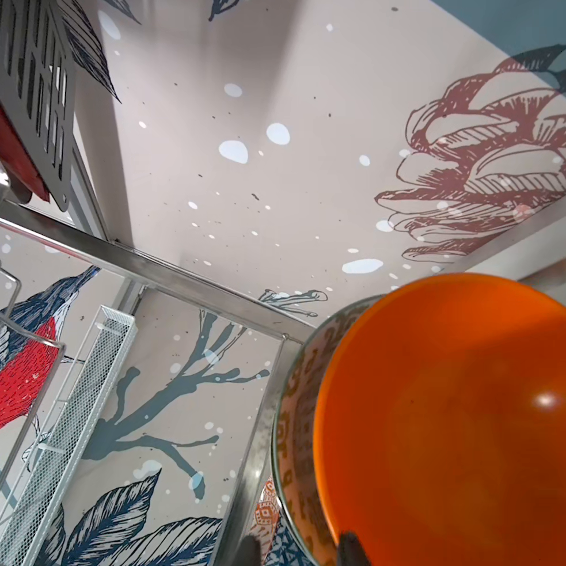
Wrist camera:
When the plain bright orange bowl at [487, 463] is dragged toward the photo's centre, which side of it leads, right or left?
left
If this image were projected onto a see-through screen, is the plain bright orange bowl at [487, 463] on the right or left for viewers behind the screen?
left
